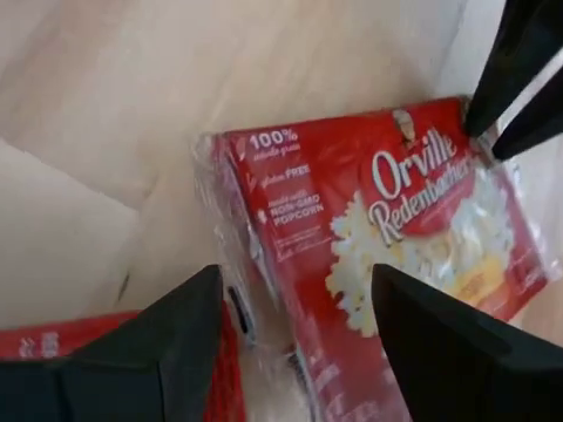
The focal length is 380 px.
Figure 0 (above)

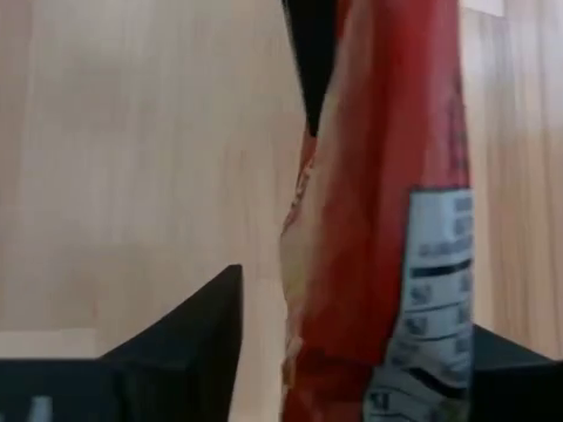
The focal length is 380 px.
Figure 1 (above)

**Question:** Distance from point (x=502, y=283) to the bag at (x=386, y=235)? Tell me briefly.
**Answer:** approx 211 mm

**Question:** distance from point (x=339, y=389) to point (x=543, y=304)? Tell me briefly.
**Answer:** My estimate is 232 mm.

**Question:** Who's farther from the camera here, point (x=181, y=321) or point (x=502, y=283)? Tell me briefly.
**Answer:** My answer is point (x=502, y=283).

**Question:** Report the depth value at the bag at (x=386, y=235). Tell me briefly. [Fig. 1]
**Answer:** I'd estimate 53 mm.

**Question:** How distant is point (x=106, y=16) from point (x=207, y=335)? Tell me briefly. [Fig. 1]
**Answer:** I get 155 mm.

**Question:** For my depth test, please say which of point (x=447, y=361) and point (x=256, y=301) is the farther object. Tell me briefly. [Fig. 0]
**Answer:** Point (x=256, y=301) lies farther out.

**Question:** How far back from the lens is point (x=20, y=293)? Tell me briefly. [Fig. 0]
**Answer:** I'd estimate 89 mm.

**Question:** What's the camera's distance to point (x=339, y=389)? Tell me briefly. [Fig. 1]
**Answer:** 62 mm from the camera.

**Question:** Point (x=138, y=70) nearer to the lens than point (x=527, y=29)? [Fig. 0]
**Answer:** yes

